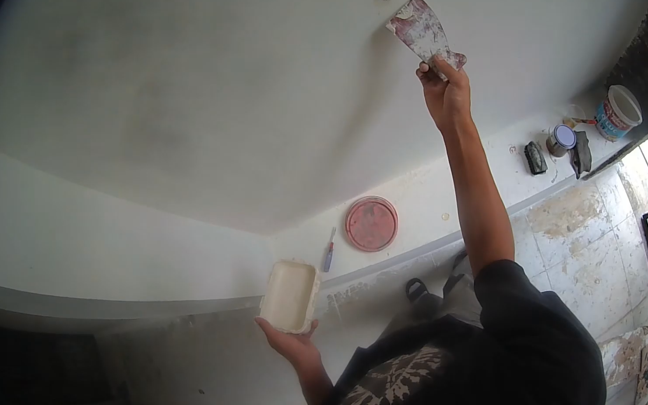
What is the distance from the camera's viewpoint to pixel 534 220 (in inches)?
45.28

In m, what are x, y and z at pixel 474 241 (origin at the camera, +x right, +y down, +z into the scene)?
(0.224, 0.059, 0.357)

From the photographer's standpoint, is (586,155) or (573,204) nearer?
(586,155)

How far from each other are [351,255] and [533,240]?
3.432ft

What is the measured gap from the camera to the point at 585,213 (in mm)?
998

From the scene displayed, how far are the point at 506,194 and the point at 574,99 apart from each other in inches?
21.90

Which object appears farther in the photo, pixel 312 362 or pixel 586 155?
pixel 586 155

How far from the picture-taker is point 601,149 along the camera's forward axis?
614 mm

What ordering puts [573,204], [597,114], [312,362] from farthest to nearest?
1. [573,204]
2. [597,114]
3. [312,362]

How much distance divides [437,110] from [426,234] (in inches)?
22.54

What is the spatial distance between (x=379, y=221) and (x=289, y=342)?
56.9 cm

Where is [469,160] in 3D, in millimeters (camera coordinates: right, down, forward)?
(209, -62, 347)

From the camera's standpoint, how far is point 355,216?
3.078 ft

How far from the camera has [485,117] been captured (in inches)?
32.50

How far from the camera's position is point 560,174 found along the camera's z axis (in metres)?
0.703

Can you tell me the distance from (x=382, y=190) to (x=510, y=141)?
52.7 cm

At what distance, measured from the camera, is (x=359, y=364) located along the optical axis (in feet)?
1.320

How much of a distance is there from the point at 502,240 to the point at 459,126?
0.181 meters

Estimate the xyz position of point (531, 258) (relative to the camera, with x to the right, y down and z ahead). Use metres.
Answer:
(1.092, 0.312, 1.102)

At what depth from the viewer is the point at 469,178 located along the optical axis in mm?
351

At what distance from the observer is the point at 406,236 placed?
2.875 feet

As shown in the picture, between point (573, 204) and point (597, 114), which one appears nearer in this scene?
point (597, 114)

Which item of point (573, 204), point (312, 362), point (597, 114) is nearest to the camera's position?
point (312, 362)
